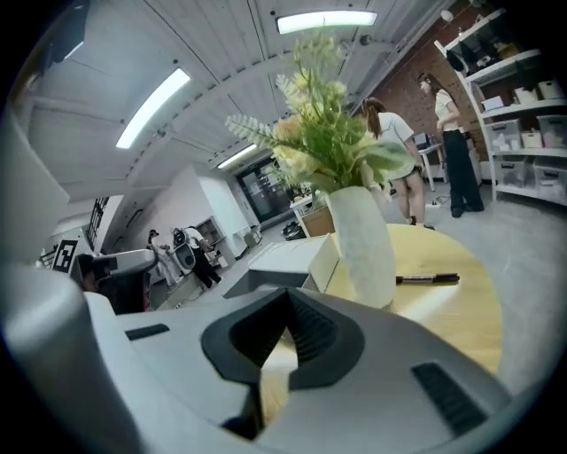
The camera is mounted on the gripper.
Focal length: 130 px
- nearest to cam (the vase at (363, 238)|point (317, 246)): The vase at (363, 238).
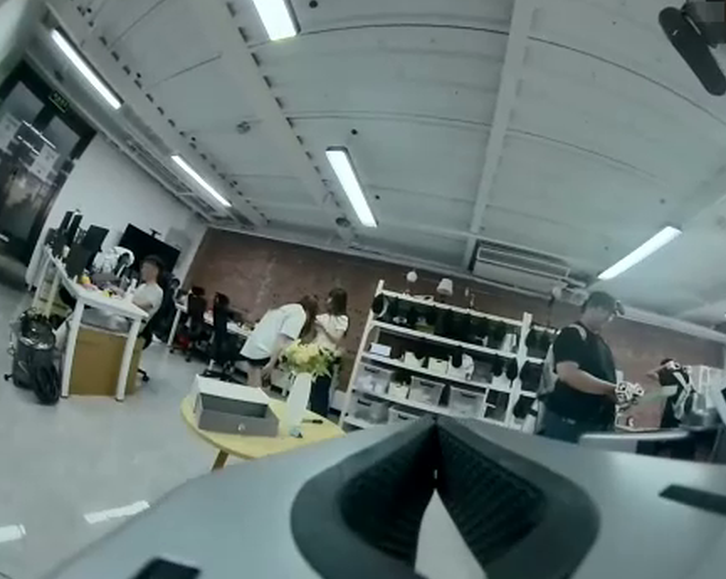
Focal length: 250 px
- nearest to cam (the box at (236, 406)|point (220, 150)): The box at (236, 406).
